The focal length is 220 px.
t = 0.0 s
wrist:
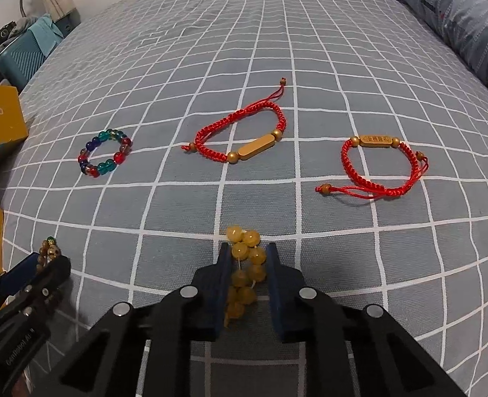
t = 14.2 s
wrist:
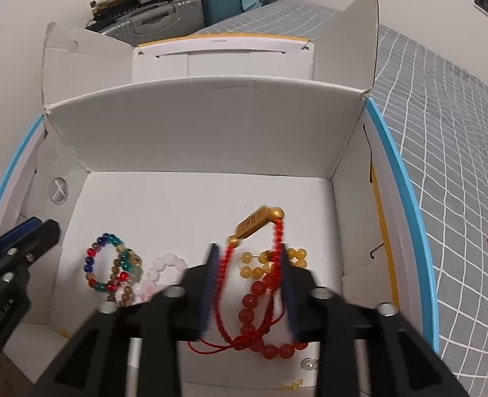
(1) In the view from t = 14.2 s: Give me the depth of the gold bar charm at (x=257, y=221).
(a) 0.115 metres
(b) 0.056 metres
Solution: (a) 0.115 metres
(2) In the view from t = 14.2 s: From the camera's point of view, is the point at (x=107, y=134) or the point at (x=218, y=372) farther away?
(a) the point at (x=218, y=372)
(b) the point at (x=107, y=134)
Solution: (b) the point at (x=107, y=134)
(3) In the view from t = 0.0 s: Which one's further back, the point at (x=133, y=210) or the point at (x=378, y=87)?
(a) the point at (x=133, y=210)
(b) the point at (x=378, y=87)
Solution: (b) the point at (x=378, y=87)
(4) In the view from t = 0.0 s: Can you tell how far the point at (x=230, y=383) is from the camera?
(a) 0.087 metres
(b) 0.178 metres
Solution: (a) 0.087 metres
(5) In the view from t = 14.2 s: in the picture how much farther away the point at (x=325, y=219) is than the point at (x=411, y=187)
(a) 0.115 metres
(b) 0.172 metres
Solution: (a) 0.115 metres
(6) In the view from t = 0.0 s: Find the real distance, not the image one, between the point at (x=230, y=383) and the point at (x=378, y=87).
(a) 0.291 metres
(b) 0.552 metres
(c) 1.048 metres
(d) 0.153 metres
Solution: (a) 0.291 metres
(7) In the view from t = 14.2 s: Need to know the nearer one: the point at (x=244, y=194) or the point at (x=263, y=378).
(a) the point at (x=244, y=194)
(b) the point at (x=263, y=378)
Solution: (b) the point at (x=263, y=378)
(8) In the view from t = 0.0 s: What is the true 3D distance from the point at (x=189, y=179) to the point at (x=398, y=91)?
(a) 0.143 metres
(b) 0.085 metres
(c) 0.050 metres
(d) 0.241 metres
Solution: (d) 0.241 metres
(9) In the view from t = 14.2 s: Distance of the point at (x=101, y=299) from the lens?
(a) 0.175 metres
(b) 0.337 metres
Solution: (a) 0.175 metres
